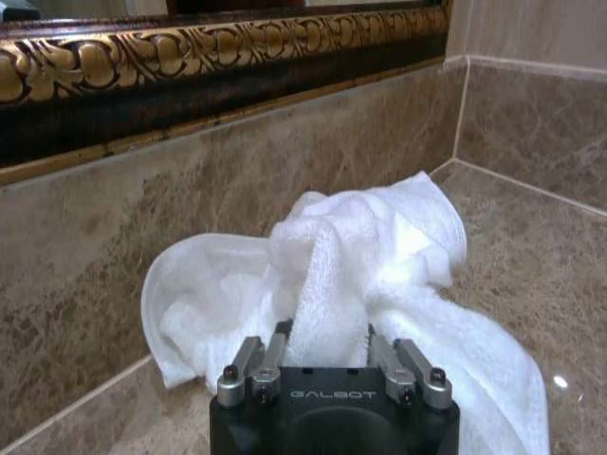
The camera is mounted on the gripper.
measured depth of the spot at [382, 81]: 31 centimetres
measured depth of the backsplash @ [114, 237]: 18 centimetres
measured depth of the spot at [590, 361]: 23 centimetres
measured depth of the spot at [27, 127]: 15 centimetres
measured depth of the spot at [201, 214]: 22 centimetres
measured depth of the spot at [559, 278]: 29 centimetres
